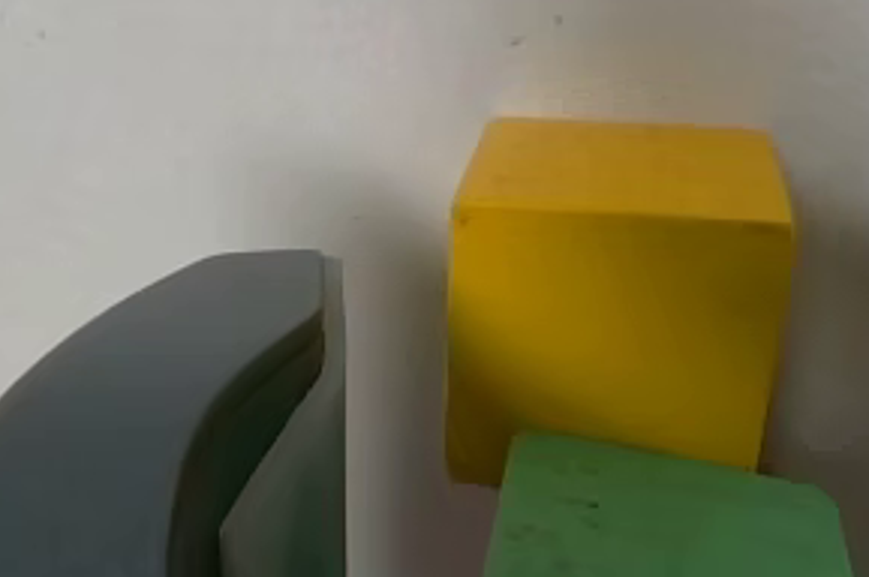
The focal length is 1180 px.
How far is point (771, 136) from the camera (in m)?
0.162
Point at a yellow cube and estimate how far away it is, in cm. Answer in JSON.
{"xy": [620, 253], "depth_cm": 13.7}
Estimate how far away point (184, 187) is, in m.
0.190
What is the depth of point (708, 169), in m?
0.148
